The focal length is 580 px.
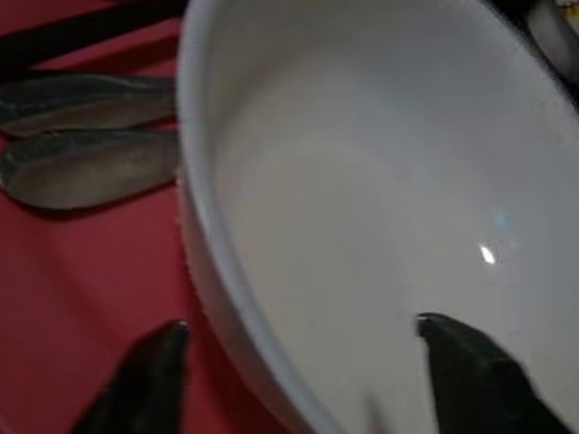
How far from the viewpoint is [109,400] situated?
7.7 centimetres

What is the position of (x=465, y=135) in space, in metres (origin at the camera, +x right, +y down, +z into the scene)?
(0.058, -0.027, 0.198)

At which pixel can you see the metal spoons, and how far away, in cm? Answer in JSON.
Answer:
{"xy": [76, 139], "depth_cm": 14.0}

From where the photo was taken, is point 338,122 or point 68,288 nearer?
point 68,288

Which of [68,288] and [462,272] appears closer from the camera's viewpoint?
[68,288]

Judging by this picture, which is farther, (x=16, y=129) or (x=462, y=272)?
(x=462, y=272)

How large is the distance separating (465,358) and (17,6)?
137 mm

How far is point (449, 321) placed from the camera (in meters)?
0.104

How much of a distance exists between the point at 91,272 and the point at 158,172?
0.033 metres

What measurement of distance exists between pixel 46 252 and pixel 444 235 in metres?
0.124

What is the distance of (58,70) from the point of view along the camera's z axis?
148 mm

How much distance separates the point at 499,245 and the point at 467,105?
0.155 feet

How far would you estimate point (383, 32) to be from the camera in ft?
0.582

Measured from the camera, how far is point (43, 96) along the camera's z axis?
5.49 inches

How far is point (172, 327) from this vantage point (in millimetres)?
94

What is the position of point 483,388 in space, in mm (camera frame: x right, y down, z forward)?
(28, 25, 84)

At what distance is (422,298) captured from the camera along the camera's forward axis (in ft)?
0.588

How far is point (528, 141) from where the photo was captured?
196 mm
